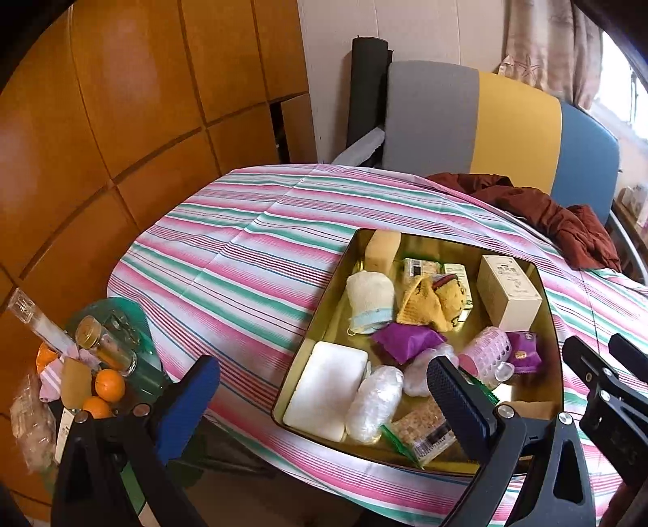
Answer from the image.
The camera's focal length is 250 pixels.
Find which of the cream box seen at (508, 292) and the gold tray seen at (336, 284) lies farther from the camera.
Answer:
gold tray
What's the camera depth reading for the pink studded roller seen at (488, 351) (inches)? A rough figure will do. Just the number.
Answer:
8
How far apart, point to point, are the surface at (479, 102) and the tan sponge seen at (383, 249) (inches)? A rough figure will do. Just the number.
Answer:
35
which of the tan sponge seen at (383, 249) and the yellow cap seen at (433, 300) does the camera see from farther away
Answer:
tan sponge
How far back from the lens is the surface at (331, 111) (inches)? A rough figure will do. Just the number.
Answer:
46
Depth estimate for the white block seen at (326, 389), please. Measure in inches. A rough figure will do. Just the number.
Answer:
9
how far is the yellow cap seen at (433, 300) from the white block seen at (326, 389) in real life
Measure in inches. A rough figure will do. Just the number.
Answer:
5
